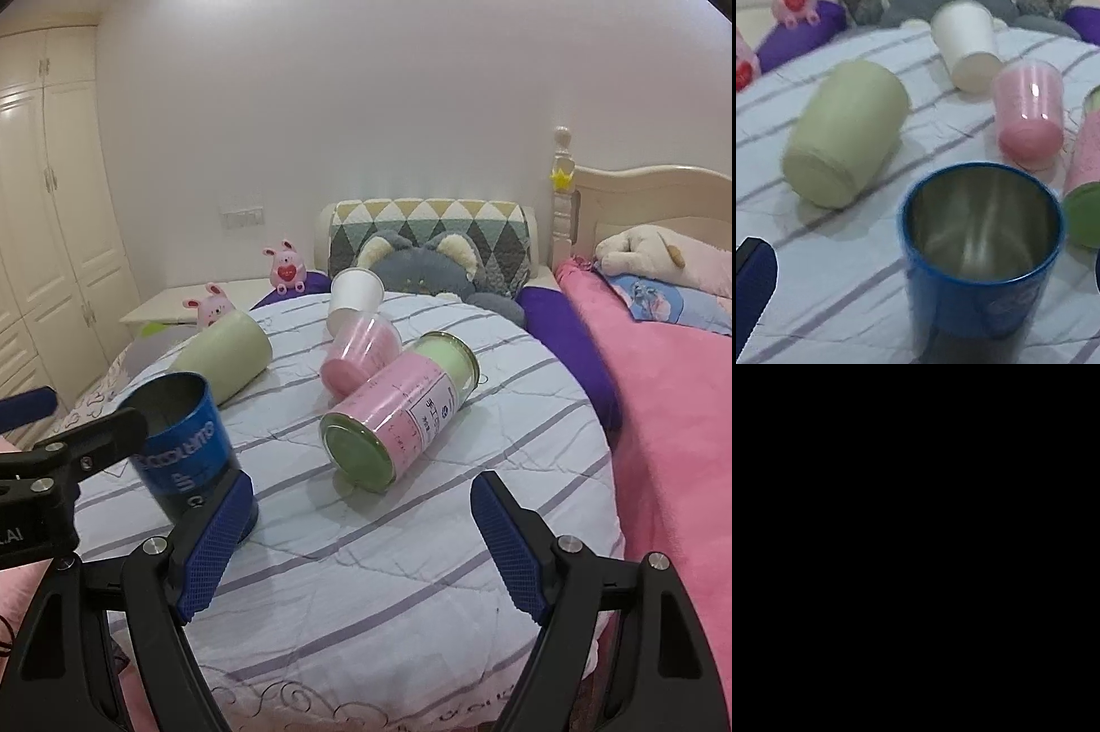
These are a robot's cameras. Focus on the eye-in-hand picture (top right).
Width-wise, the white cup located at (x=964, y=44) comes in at 6 cm.
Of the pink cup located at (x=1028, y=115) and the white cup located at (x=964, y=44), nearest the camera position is the pink cup.
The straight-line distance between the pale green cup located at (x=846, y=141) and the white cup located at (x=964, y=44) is 18 cm.
